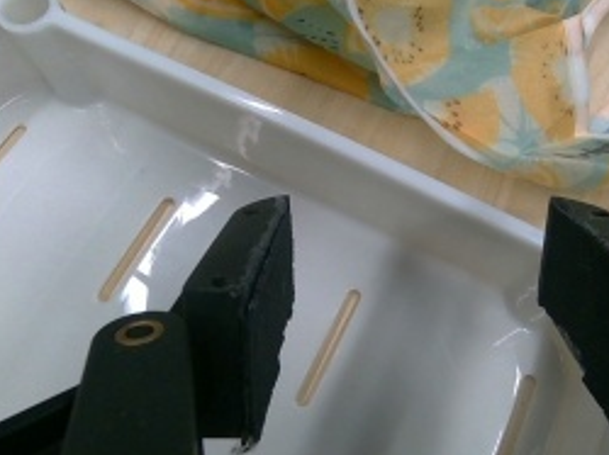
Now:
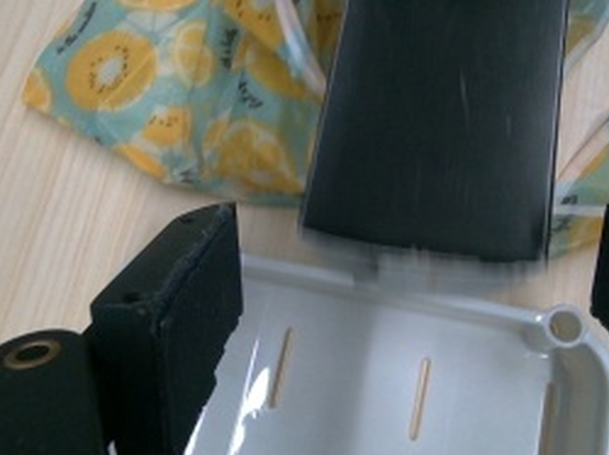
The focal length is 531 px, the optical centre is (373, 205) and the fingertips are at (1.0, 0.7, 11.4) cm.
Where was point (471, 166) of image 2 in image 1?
out of view
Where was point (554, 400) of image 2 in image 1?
[530, 399]
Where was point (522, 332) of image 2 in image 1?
[507, 291]
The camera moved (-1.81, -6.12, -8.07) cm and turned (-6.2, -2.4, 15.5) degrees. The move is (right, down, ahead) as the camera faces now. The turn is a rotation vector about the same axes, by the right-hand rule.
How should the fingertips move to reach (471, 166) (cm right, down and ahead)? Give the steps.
Same point in image 1: out of view, so can't triangulate
Estimated depth: about 13.7 cm
Right of the camera = (x - centre x) * depth / focal length = (471 - 373) * 13.7 / 531 = 2.5 cm
Down from the camera = (y - centre y) * depth / focal length = (166 - 205) * 13.7 / 531 = -1.0 cm
Offset = (right, down, depth) - fingertips = (2.5, -1.0, 13.7) - (1.0, 0.7, 11.4) = (1.5, -1.7, 2.3) cm
Would the fingertips close on that exact spot? no
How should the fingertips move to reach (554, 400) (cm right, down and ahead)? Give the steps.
Same point in image 1: (530, 399)
Lens distortion: small
Without the rotation = (530, 399) rotated by (6.2, 2.4, -15.5) degrees = (588, 289)
Parallax in y = 289 - 400 = -111 px
Pixels from centre = 289 - 205 = 84 px
Depth = (focal length * move down - pixels from centre * move ahead) / parallax = (531 * (-6.12) - 84 * (-8.07)) / (-111) = (-3249.72 - (-677.88)) / (-111) = -2571.84 / (-111) = 23.2 cm
Right of the camera = (x - centre x) * depth / focal length = (554 - 373) * 23.2 / 531 = 7.9 cm
Down from the camera = (y - centre y) * depth / focal length = (400 - 205) * 23.2 / 531 = 8.5 cm
Offset = (right, down, depth) - fingertips = (7.9, 8.5, 23.2) - (1.0, 0.7, 11.4) = (6.9, 7.8, 11.8) cm
Would the fingertips close on that exact spot? no
